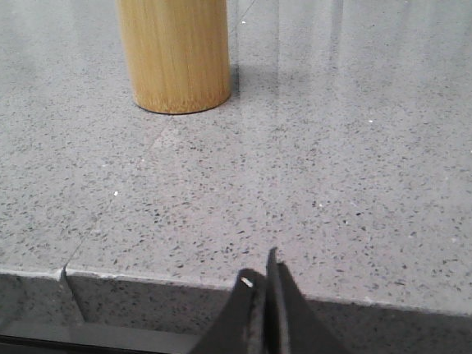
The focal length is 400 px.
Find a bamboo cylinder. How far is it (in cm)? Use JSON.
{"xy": [174, 39], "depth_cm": 27.6}
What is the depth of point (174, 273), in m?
0.180
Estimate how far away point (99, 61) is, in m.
0.413
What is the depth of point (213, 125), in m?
0.295
